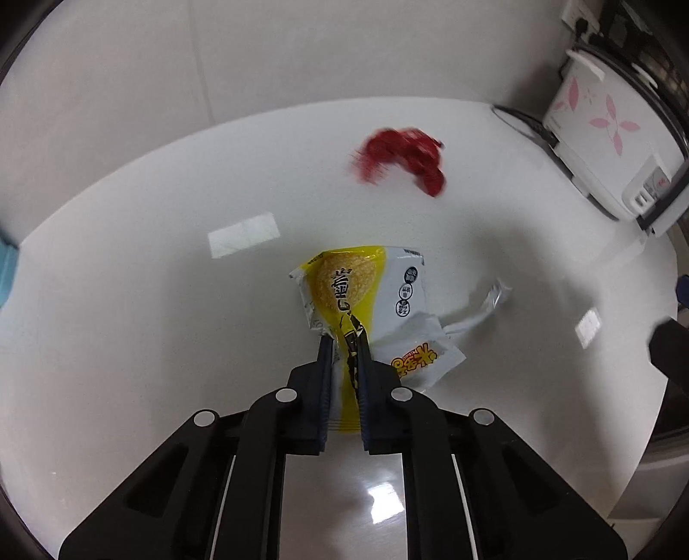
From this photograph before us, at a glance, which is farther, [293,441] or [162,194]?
[162,194]

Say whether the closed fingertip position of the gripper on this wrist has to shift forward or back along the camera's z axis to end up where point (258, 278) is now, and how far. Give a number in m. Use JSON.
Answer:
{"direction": "forward", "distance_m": 0.019}

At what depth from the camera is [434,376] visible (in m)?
0.117

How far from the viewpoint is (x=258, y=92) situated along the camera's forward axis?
202 mm

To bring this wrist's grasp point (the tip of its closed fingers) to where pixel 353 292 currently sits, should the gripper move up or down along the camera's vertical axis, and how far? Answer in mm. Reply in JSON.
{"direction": "up", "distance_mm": 30}

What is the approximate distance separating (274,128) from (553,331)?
0.297 meters

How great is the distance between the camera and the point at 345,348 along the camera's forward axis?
0.120 m

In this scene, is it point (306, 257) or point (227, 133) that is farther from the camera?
point (227, 133)

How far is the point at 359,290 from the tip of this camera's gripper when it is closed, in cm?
3.3

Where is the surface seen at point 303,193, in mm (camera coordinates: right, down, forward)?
(-27, -64, 181)

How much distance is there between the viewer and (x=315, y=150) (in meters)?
0.204

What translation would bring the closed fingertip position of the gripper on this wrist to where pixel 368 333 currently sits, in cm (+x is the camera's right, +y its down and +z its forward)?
(1.4, -1.0, 0.1)

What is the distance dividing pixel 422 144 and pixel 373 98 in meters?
0.134

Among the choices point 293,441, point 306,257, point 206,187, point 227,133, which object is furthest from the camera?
point 227,133

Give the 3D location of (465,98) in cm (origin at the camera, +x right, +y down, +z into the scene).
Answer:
(18.5, -27.7, 29.4)

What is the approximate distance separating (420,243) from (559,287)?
0.134 meters

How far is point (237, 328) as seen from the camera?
136 millimetres

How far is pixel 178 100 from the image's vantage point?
0.546 ft

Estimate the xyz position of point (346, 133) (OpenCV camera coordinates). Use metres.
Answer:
(0.004, -0.139, 0.219)

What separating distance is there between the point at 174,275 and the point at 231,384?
3.13 inches

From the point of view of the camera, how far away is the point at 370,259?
0.133 metres

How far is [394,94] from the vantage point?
0.263 meters

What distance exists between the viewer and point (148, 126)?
17.0 centimetres

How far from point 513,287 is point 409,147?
0.132 meters

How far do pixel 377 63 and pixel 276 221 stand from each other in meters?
0.221

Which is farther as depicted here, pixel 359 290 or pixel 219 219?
pixel 219 219

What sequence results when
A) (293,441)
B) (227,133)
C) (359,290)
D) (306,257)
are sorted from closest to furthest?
1. (293,441)
2. (359,290)
3. (306,257)
4. (227,133)
